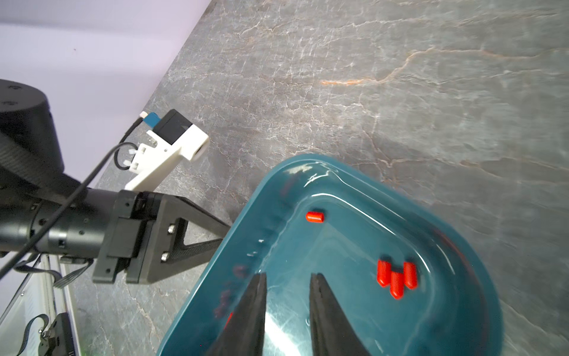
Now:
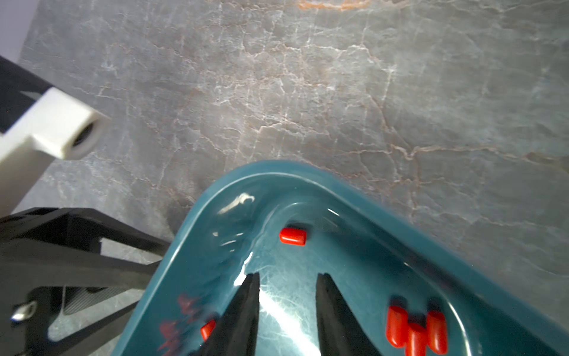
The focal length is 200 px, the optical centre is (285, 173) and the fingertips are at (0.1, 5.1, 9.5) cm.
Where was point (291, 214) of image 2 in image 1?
[314, 202]
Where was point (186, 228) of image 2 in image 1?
[251, 201]
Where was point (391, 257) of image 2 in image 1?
[382, 229]
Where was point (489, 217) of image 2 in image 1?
[441, 200]
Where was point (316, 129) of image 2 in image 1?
[331, 151]
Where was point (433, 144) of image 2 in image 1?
[403, 157]
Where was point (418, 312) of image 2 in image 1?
[398, 264]
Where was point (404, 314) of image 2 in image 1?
[388, 266]
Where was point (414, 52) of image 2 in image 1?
[390, 106]
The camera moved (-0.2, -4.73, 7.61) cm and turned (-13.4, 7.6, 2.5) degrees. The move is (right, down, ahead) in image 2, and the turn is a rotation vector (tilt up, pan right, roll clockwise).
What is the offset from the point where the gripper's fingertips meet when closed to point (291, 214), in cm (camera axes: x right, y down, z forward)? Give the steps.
Match in image 1: (314, 202)
Lens distortion: small
Without the rotation = (314, 202) rotated by (13.4, -7.6, -2.5) degrees = (287, 154)
Shift in y = 154 - 214 = -60 px
Pixels from centre = 154 - 173 = -19 px
Depth = (focal length · move down - pixels from centre · move ahead) / shift = (200 · (-4.73) - (-19) · 7.61) / (-60) = (-946 - (-144.59)) / (-60) = -801.41 / (-60) = 13.4 cm
Right of the camera = (x - centre x) · depth / focal length = (291 - 285) · 13.4 / 200 = 0.4 cm
Down from the camera = (y - centre y) · depth / focal length = (214 - 173) · 13.4 / 200 = 2.7 cm
From the fingertips = (right, down, depth) - fingertips = (0.4, 2.7, 13.4) - (0.1, 5.1, 9.5) = (0.3, -2.4, 3.9) cm
Between the fingers? no
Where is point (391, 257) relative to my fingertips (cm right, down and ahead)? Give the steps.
Match in image 1: (382, 229)
Lens distortion: small
Without the rotation = (382, 229) rotated by (13.4, -7.6, -2.5) degrees = (350, 176)
Shift in y = 176 - 257 = -81 px
Pixels from centre = 176 - 173 = 3 px
Depth = (focal length · move down - pixels from centre · move ahead) / shift = (200 · (-4.73) - 3 · 7.61) / (-81) = (-946 - 22.83) / (-81) = -968.83 / (-81) = 12.0 cm
Right of the camera ≈ 6.4 cm
Down from the camera ≈ 4.7 cm
From the fingertips = (right, down, depth) - fingertips = (6.4, 4.7, 12.0) - (0.1, 5.1, 9.5) = (6.3, -0.4, 2.5) cm
Between the fingers? no
